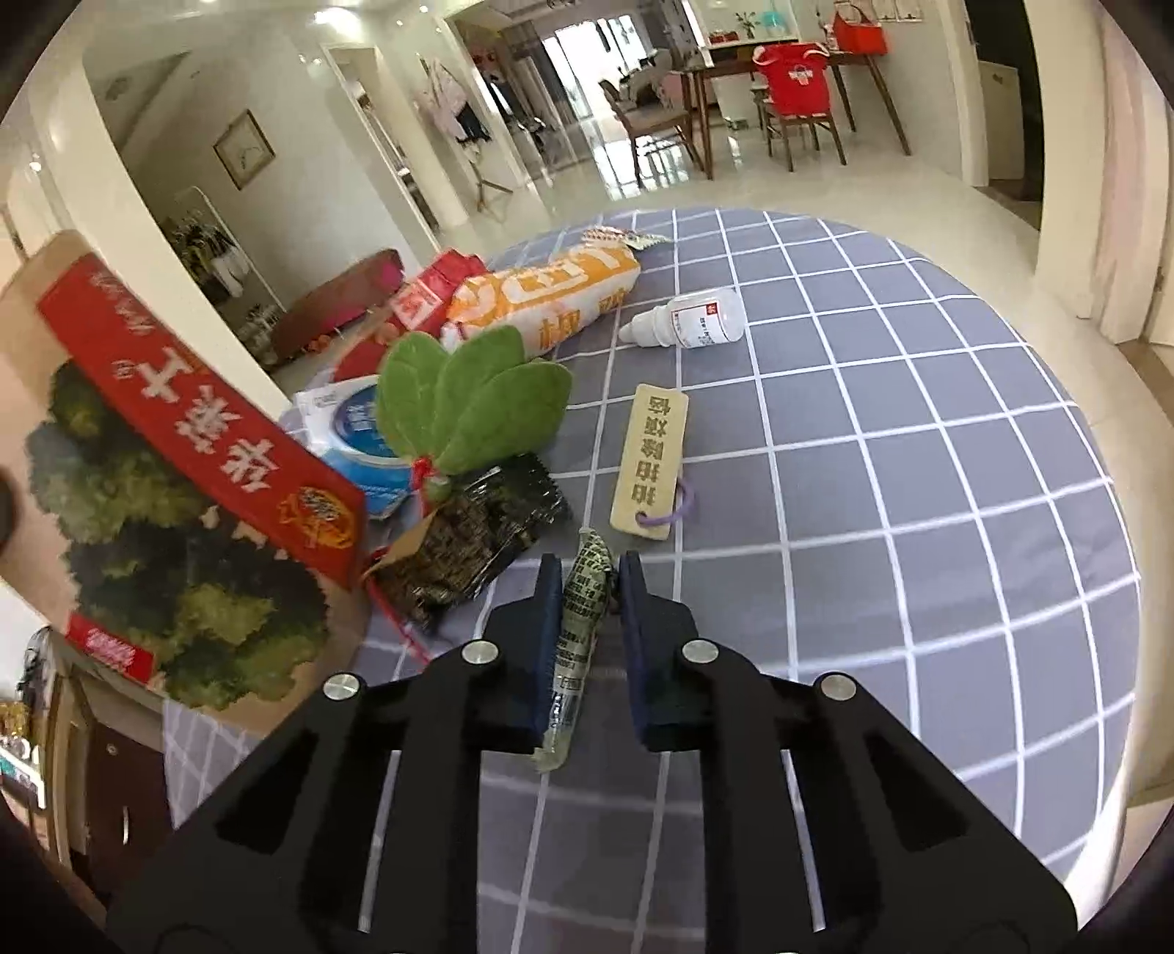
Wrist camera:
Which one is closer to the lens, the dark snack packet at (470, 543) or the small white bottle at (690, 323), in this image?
dark snack packet

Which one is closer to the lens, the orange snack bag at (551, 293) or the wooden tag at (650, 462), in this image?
wooden tag

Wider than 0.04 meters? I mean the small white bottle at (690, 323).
Nope.

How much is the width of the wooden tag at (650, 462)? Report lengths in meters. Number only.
0.020

